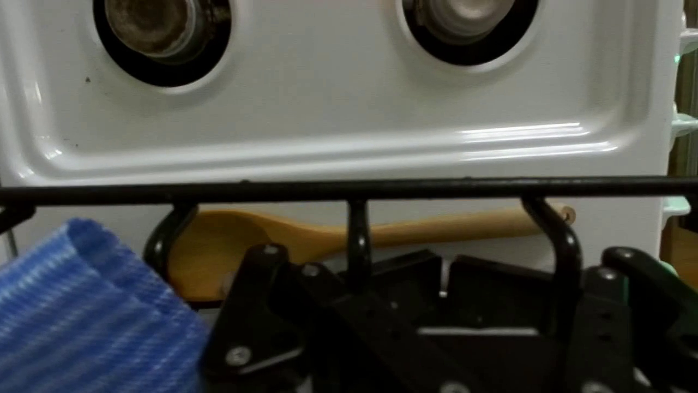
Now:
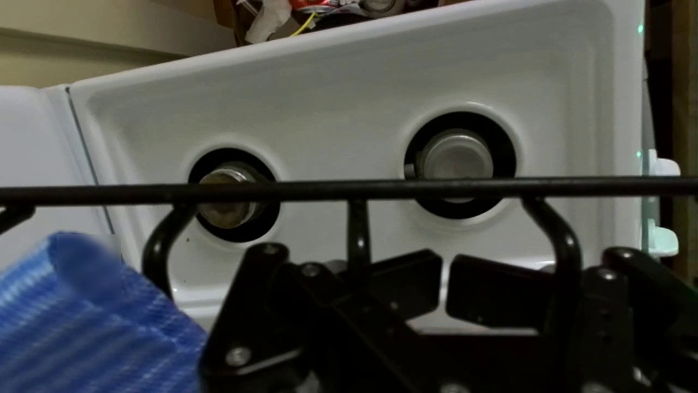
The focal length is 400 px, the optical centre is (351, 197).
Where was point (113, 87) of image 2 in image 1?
out of view
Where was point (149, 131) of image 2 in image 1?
out of view
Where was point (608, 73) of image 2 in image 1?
out of view
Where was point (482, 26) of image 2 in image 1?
out of view
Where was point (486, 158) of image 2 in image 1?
out of view
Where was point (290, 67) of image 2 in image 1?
out of view
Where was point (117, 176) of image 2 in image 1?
out of view
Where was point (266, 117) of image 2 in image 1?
out of view
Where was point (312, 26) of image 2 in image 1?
out of view
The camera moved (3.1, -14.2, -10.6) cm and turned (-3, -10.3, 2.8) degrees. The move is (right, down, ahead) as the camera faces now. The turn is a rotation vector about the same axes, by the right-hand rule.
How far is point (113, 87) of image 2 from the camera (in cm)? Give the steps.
Match in image 1: out of view, so can't triangulate
Depth: about 37.3 cm
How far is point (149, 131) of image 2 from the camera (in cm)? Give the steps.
Match in image 1: out of view, so can't triangulate
Depth: about 40.4 cm
